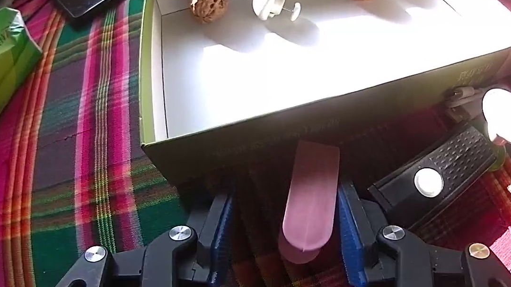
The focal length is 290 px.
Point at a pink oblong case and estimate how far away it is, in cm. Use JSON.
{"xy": [310, 207], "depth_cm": 10.0}
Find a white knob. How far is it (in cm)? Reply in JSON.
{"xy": [268, 3], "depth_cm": 18.2}
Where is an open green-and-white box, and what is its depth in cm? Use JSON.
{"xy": [239, 134], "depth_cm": 10.7}
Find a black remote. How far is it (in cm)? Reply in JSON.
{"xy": [433, 174], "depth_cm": 10.6}
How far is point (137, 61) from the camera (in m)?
0.180
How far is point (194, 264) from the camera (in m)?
0.069
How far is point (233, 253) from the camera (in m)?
0.109
